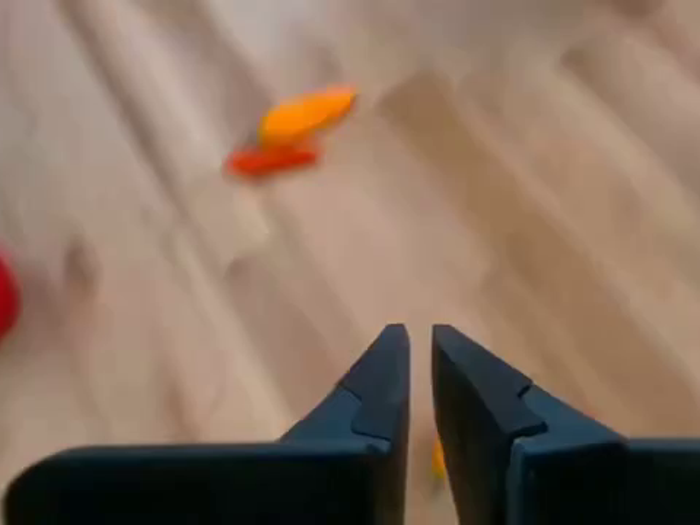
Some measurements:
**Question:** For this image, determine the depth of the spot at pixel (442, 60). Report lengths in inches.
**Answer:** Approx. 10.6 inches.

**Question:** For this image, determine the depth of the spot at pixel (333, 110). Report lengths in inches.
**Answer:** Approx. 10.6 inches.

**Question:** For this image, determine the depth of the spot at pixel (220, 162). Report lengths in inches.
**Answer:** Approx. 11.2 inches.

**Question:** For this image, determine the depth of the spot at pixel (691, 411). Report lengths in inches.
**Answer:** Approx. 7.7 inches.

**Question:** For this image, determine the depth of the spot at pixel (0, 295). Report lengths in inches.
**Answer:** Approx. 10.3 inches.

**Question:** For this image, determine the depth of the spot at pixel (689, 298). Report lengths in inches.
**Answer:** Approx. 8.1 inches.

